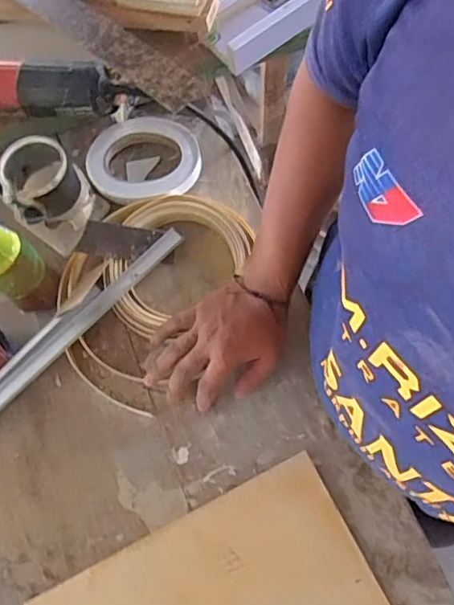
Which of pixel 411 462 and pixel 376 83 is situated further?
pixel 411 462

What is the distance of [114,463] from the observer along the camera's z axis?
583 millimetres

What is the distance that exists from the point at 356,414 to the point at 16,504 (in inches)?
14.33

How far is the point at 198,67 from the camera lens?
0.676 meters

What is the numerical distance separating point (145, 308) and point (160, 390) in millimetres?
90

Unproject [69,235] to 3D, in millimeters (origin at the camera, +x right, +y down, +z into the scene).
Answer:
(-186, -79, 650)

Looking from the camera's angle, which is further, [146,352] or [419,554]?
[146,352]

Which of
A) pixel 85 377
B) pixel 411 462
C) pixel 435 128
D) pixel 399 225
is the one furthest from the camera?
pixel 85 377

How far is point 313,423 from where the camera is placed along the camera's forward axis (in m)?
0.579

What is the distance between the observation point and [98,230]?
0.620m

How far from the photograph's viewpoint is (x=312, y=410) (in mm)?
584

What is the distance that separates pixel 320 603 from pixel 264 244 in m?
0.330

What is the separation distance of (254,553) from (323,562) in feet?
0.208

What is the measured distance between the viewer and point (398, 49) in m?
0.259

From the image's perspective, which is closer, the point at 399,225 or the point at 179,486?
the point at 399,225

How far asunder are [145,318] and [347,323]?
29.1cm

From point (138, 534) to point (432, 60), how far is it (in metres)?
0.490

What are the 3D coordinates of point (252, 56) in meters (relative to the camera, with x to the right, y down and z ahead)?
(0.031, -0.296, 0.659)

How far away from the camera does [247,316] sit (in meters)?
0.543

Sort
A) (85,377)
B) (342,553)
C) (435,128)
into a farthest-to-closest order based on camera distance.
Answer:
(85,377), (342,553), (435,128)

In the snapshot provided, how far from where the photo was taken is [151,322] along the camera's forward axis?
0.608 meters

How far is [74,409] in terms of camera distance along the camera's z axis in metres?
0.595

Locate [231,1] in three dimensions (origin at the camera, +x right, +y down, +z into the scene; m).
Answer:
(0.006, -0.362, 0.653)
